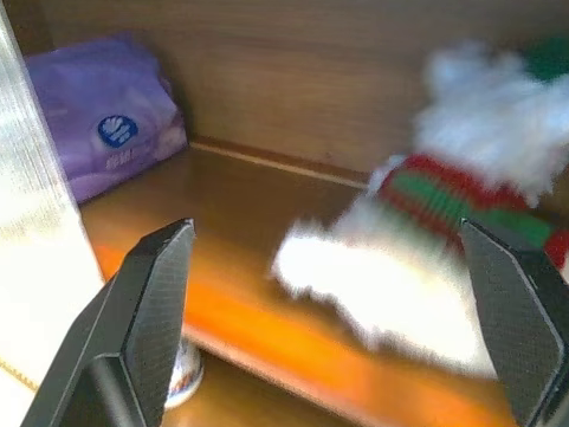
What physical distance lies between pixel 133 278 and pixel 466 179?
0.500 feet

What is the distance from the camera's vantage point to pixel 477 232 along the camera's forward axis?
107mm

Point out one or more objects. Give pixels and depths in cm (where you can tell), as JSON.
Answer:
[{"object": "white bottle", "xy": [183, 373]}, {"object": "purple box", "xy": [110, 131]}, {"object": "toy", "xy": [437, 194], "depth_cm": 19.3}]

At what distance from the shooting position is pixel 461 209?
187 mm

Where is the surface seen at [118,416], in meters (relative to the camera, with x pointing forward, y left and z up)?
(0.076, 0.027, -0.033)

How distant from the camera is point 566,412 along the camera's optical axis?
0.07m

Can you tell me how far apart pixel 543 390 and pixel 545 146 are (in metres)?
0.13

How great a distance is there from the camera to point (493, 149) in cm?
19.1

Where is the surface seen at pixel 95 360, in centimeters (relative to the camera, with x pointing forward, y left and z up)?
(7.0, 2.8, -2.2)

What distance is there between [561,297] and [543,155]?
12.1 cm

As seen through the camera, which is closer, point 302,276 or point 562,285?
point 562,285

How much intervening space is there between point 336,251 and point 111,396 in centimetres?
14.7

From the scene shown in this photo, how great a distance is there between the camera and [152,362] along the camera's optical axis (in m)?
0.08

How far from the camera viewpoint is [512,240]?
0.319ft

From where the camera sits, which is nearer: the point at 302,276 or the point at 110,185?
the point at 302,276

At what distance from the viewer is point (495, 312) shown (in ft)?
0.32

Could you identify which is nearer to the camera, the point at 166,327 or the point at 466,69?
the point at 166,327

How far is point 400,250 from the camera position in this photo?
19.2 cm
